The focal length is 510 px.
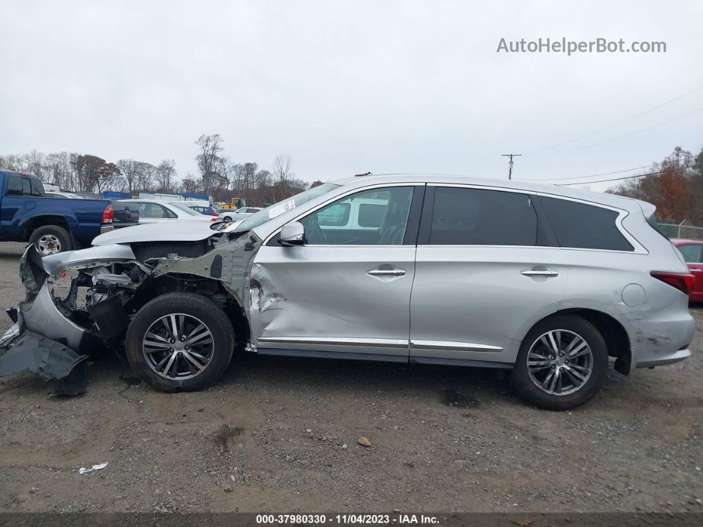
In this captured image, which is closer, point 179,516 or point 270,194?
point 179,516

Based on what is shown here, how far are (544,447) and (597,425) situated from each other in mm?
672

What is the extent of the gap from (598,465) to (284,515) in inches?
83.1

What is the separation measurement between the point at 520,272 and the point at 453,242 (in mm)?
565

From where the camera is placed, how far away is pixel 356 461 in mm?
3315

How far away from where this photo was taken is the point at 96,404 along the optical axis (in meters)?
3.99

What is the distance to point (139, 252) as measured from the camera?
15.5 ft

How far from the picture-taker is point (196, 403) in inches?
159

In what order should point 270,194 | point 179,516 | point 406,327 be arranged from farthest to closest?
1. point 270,194
2. point 406,327
3. point 179,516

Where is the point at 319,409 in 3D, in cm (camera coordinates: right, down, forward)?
(-25, 115, 402)

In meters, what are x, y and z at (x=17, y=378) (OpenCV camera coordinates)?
(-2.86, 0.99, 4.39)

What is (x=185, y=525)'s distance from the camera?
2639mm

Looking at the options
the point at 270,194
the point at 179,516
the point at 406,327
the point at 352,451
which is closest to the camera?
the point at 179,516

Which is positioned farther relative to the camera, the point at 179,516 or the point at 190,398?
the point at 190,398

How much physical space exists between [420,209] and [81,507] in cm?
304

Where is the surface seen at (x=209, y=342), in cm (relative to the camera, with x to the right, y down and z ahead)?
(-116, 64, 418)

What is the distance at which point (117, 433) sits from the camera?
11.7 ft

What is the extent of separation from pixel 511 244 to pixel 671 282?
50.3 inches

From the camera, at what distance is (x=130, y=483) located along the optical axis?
9.79 ft

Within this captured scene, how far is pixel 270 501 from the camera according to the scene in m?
2.87

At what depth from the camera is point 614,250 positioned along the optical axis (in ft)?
13.5

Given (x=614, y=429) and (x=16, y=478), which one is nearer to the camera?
(x=16, y=478)

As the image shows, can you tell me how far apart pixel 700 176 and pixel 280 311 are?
48.4 m
